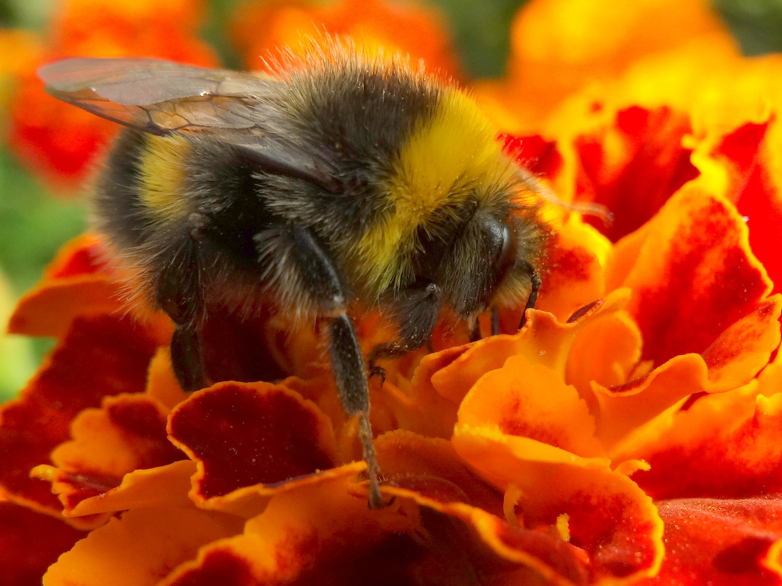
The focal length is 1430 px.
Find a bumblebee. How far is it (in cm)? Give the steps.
Pixel: (309, 202)
Endpoints: (47, 88), (540, 256)
Size in pixels = sqrt((540 - 47)**2 + (256 - 88)**2) = 521 px
True size ~ 1.5 cm
Distance from the camera = focal length * true size / size in pixels = 1430 * 1.5 / 521 = 4.1 cm
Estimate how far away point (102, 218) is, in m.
0.04
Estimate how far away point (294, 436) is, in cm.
3.9
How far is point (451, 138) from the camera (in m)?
0.04
